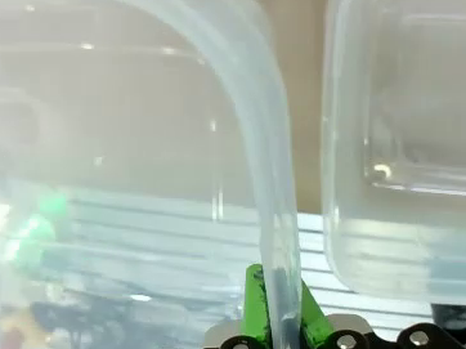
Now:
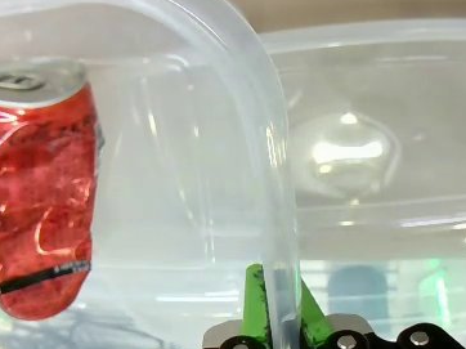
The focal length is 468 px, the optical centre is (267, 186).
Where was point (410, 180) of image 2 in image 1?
out of view
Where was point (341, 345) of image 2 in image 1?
on the gripper
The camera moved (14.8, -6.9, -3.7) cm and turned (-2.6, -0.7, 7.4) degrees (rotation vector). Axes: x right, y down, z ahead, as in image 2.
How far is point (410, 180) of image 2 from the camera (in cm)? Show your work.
In image 1: out of view, so can't triangulate
Depth by eye ≈ 34.1 cm
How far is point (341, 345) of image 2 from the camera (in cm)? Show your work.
In image 1: it moves with the camera, so can't triangulate
Depth by eye ≈ 10.7 cm
